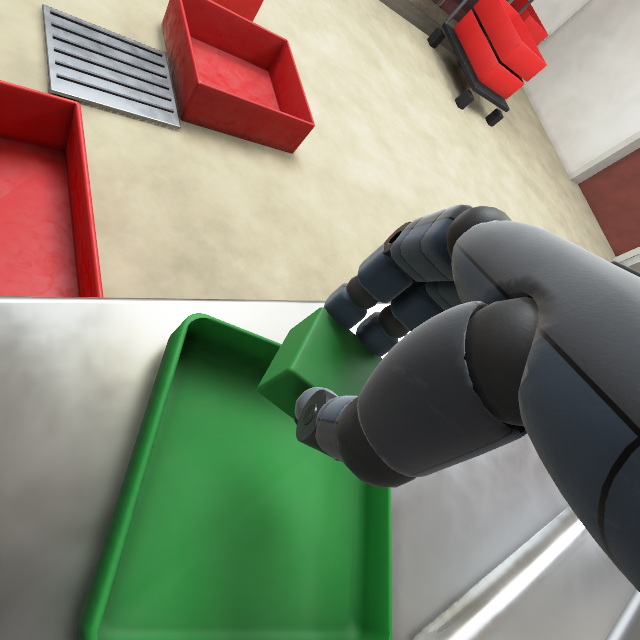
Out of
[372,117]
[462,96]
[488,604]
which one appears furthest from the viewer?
[462,96]

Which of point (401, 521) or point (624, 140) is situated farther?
point (624, 140)

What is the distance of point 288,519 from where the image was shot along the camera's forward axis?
7.85 inches

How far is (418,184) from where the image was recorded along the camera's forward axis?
247.5 cm

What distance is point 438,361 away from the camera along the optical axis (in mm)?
73

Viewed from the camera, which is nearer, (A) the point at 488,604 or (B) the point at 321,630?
(B) the point at 321,630

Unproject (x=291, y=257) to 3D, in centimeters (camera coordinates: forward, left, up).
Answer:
(158.0, 11.1, 24.4)

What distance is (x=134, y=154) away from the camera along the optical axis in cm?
133.0

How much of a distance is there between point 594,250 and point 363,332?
17.000 feet

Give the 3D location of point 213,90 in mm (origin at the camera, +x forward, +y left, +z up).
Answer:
(1424, 374, 806)

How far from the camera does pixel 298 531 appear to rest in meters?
0.200

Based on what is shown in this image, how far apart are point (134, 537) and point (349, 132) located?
2.354 m

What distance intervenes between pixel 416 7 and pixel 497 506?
4.316m

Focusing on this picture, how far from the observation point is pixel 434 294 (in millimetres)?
147

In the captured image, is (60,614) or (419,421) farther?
(60,614)

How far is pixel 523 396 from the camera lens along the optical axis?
6.1 cm

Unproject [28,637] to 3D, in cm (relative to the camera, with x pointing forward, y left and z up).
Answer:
(13.4, 9.6, -10.5)

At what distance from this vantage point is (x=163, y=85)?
4.883 ft

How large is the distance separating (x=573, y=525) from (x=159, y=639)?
320 millimetres

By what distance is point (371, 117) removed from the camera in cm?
244.7

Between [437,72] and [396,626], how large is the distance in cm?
415.8

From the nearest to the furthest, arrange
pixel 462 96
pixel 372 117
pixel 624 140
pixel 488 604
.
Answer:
pixel 488 604, pixel 372 117, pixel 462 96, pixel 624 140

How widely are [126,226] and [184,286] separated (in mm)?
242
